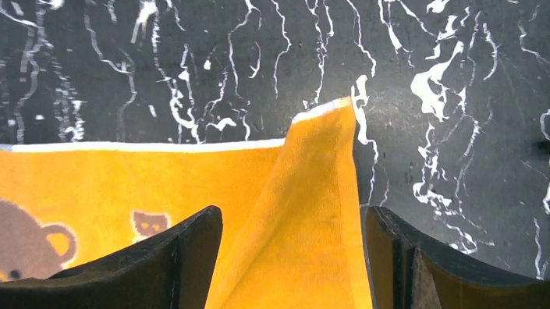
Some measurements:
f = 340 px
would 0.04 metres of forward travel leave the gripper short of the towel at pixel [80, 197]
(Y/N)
Y
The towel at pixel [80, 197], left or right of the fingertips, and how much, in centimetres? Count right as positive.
-19
